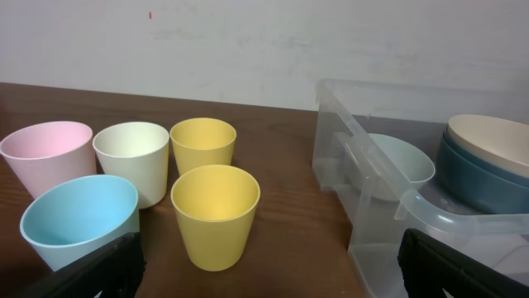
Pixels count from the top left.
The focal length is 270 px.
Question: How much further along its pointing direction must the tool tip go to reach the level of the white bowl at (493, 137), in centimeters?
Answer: 26.6 centimeters

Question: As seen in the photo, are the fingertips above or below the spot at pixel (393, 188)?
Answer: below

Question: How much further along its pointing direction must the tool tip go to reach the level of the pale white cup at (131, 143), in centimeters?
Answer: 22.3 centimeters

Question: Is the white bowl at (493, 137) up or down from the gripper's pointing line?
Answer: down

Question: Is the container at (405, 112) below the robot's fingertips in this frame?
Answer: no

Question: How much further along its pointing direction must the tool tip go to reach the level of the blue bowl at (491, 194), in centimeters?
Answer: 20.8 centimeters

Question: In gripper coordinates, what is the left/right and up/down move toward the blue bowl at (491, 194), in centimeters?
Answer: 28.6 centimeters to the right; 12.7 centimeters down

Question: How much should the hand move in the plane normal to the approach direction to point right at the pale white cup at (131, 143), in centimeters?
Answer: 16.4 centimeters to the left; 6.4 centimeters down

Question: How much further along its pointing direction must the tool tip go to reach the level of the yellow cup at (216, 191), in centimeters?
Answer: 15.5 centimeters

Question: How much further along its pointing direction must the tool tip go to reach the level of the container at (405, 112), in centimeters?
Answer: 31.6 centimeters

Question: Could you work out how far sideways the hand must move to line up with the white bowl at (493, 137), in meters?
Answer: 0.313 meters to the right

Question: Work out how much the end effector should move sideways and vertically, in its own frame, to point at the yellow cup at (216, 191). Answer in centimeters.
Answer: 5.1 centimeters to the left; 8.6 centimeters down

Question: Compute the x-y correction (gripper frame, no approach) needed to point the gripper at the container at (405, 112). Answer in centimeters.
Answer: 20.9 centimeters to the right; 5.4 centimeters down

